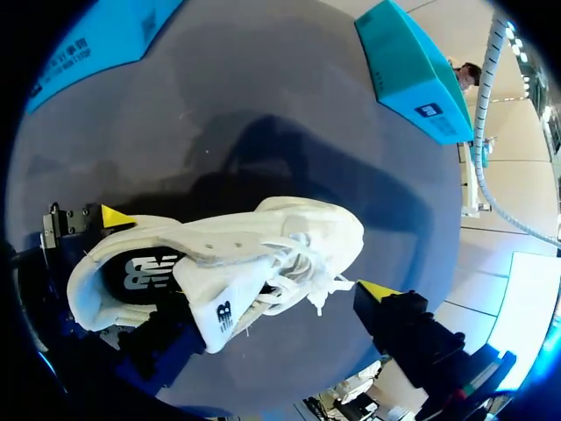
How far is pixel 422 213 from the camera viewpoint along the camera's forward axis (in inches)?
14.53

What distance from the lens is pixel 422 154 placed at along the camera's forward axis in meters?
0.37

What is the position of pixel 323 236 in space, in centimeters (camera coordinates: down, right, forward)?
(1.9, 2.8, 17.0)

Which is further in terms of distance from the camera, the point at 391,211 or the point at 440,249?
the point at 440,249

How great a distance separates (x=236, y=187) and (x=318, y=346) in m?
0.28

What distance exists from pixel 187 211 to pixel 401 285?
43.3cm

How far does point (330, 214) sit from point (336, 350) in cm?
28.5

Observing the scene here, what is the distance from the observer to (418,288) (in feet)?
1.32

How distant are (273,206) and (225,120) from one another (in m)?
0.11

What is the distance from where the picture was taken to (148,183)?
149 millimetres

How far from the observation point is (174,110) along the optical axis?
15.2cm

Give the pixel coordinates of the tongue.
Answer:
(218, 307)

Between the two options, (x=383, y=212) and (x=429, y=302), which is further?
(x=429, y=302)

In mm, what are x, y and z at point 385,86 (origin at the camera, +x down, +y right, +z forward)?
(-247, 177, 256)

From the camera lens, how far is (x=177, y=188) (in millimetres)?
165

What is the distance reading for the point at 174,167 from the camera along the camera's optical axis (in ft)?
0.53

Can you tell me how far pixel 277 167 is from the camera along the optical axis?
0.21 m
